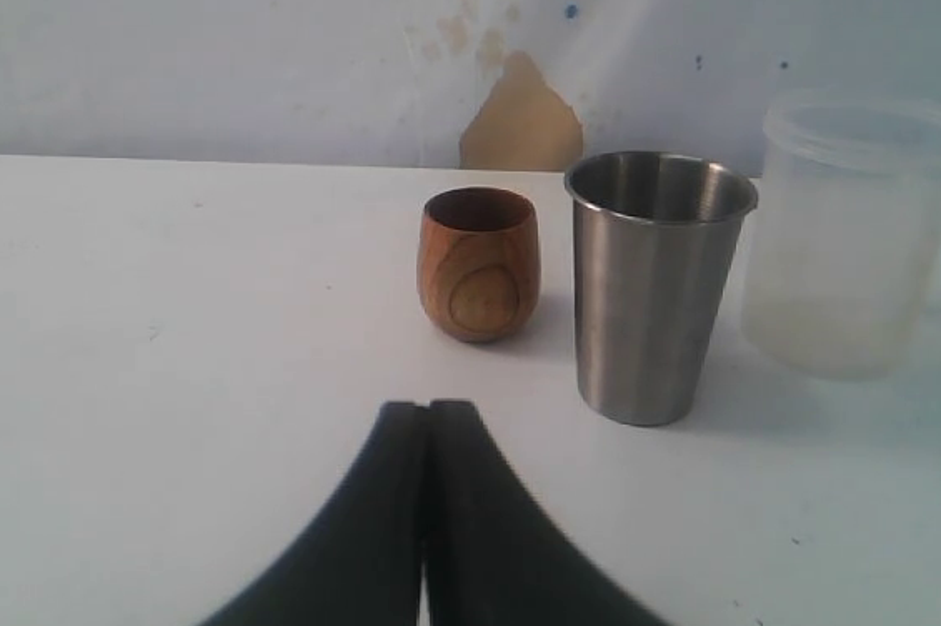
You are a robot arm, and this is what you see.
Width-wise, the wooden cup seen at column 477, row 268 comes in at 2.8 in.
The picture puts the wooden cup seen at column 477, row 268 at a depth of 18.1 in.
From the look of it, the frosted cup seen at column 855, row 185 is 16.3 in from the camera.
The distance of the wooden cup seen at column 477, row 268 from the frosted cup seen at column 855, row 185 is about 7.7 in.
